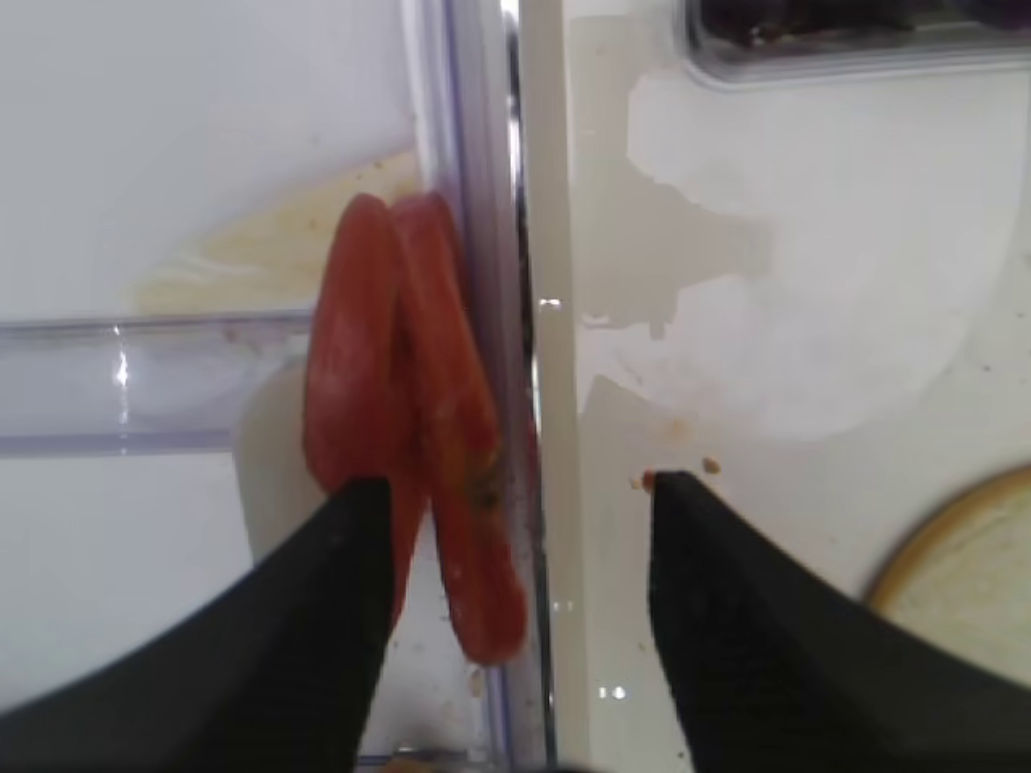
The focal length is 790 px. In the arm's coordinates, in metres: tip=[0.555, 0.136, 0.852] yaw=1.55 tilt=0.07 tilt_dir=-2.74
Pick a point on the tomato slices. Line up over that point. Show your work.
Tomato slices: pixel (421, 485)
Going straight down, the gripper lands at: (527, 378)
Gap right in the image ≈ -0.021 m
Gap up in the image ≈ -0.008 m
Image right, in the arm's axes = (cos(yaw), sin(yaw)) = (cos(1.55), sin(1.55)) = (0.021, 1.000)
Image up, in the arm's axes = (-sin(yaw), cos(yaw)) = (-1.000, 0.021)
Move = gap right × image right + gap up × image up = -0.021 × (0.021, 1.000) + (-0.008) × (-1.000, 0.021) = (0.008, -0.021) m
Goal = tip + move = (0.555, 0.136) + (0.008, -0.021) = (0.563, 0.115) m
Length of the move = √(0.008² + (-0.021)²) = 0.022 m
Lined up before moving (within 0.02 m)? 0.022 ≥ 0.02, so no
